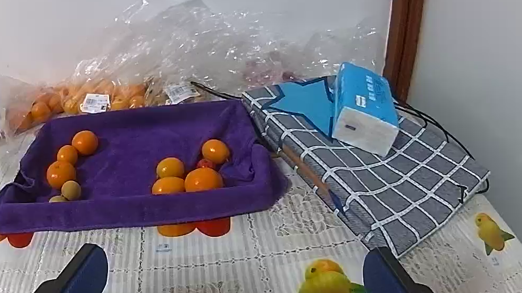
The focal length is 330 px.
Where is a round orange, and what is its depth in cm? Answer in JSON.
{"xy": [201, 178], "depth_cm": 35.9}
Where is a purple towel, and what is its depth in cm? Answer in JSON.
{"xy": [116, 178], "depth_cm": 41.2}
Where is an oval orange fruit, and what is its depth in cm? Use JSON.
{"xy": [60, 171], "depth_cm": 38.2}
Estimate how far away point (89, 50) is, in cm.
57.3
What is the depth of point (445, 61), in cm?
54.4
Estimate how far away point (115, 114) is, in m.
0.492
